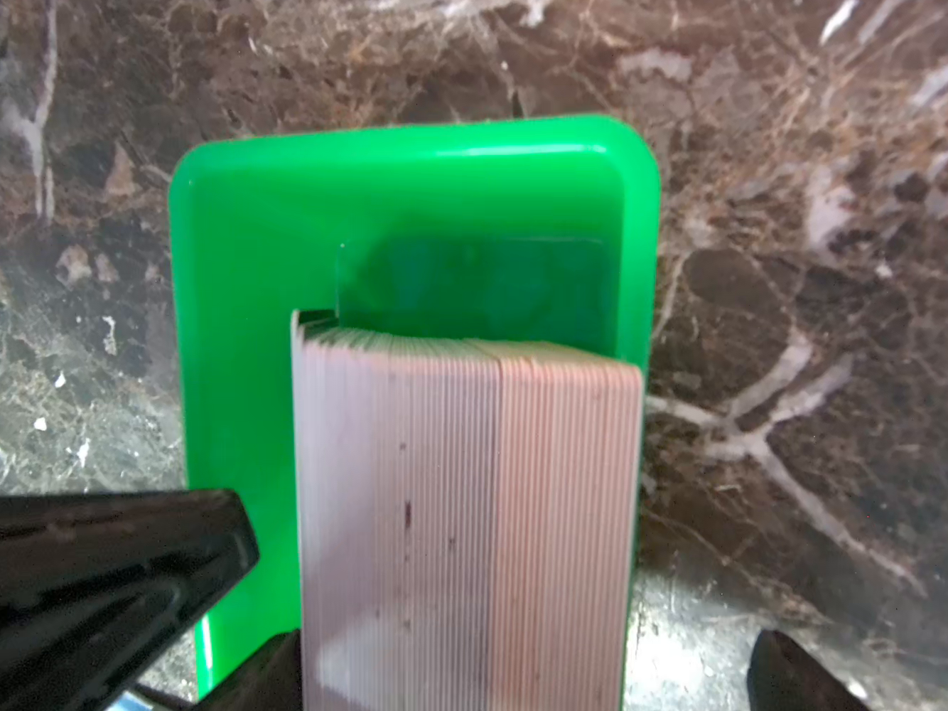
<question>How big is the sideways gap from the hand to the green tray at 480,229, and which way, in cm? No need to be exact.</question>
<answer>left 1 centimeter</answer>
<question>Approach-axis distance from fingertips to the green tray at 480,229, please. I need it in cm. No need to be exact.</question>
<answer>6 centimeters</answer>
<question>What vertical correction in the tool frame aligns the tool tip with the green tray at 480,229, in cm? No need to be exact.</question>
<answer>up 7 centimeters</answer>
